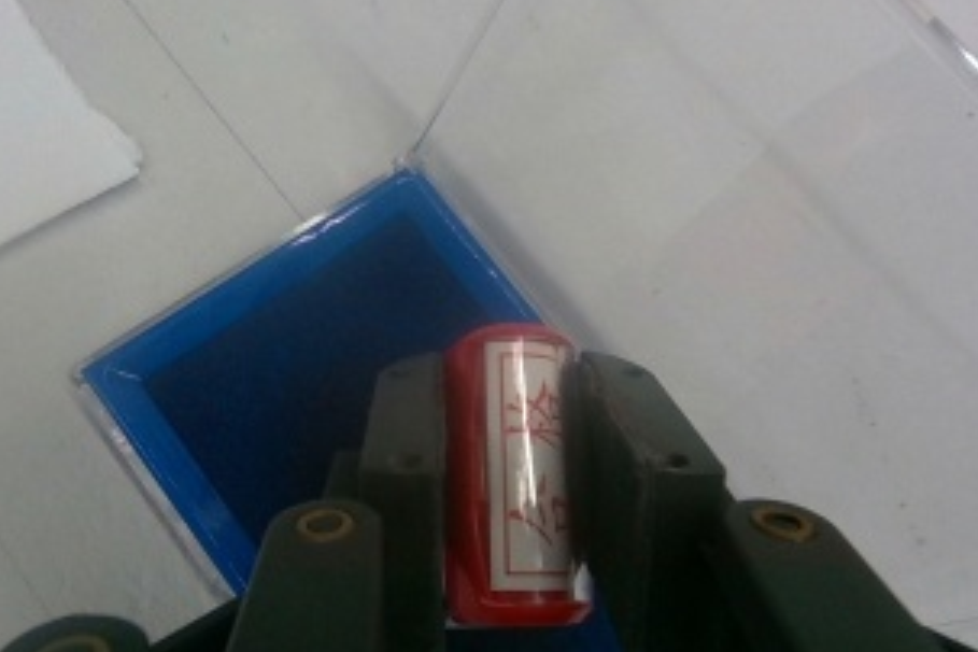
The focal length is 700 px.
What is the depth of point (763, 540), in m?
0.068
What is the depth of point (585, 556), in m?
0.089
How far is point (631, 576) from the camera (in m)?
0.076
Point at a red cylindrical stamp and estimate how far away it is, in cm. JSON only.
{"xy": [511, 589], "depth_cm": 8.5}
